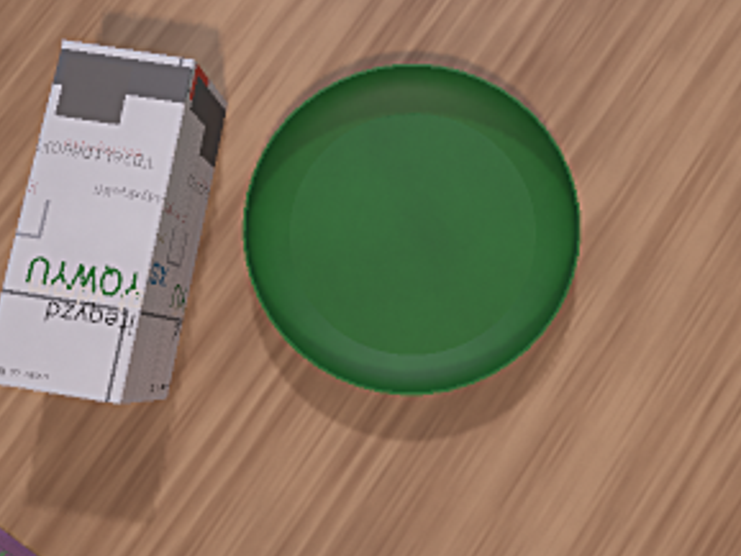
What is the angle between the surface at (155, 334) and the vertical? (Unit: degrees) 0
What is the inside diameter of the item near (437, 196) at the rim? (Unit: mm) 168
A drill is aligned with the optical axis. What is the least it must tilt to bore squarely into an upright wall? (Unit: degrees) 81
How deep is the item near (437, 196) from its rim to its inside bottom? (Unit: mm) 19
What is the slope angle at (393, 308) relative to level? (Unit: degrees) 0
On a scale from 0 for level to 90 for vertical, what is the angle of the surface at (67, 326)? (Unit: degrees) 0
